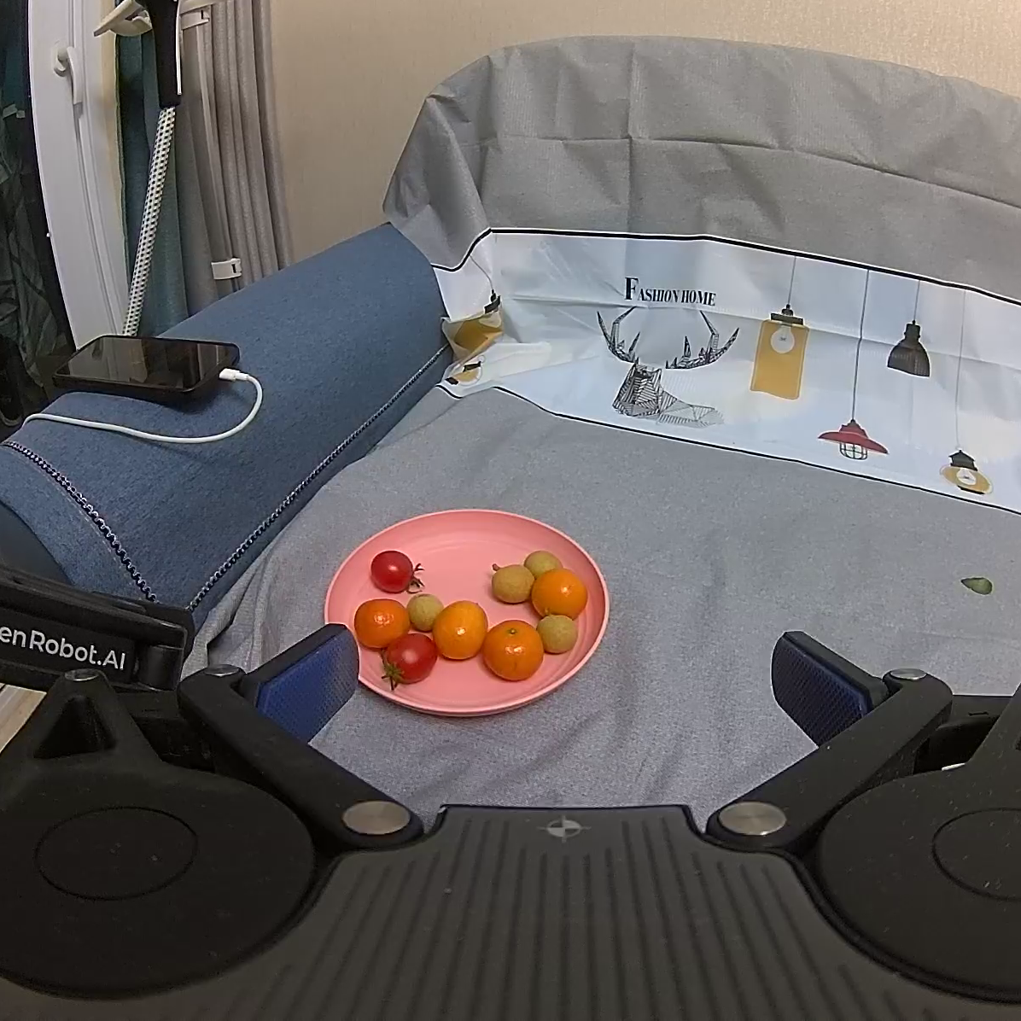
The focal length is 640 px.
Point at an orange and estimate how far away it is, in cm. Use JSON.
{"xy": [512, 649], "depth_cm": 39.0}
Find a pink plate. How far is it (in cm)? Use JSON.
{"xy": [455, 545], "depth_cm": 50.3}
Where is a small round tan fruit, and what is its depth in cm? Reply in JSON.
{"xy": [555, 629], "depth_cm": 41.6}
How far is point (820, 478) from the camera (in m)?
0.605
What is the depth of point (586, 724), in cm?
37.7
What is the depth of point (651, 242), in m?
0.746
